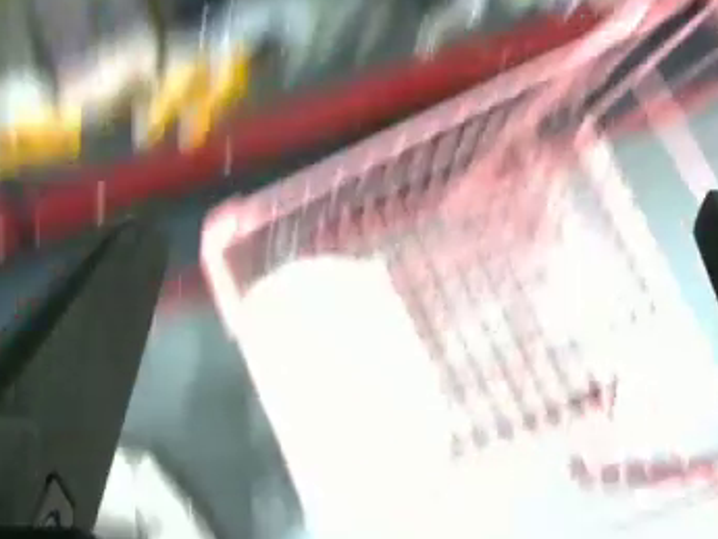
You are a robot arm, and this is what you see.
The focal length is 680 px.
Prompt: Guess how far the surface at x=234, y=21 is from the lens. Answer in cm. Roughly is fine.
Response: 68cm.

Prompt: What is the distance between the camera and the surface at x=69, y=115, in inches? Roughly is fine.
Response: 29in.

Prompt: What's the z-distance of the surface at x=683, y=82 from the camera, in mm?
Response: 1150mm.

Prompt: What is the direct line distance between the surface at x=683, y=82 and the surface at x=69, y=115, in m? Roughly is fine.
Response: 0.98m.

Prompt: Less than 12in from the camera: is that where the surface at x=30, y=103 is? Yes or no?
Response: No.

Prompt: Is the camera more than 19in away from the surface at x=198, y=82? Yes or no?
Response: Yes.

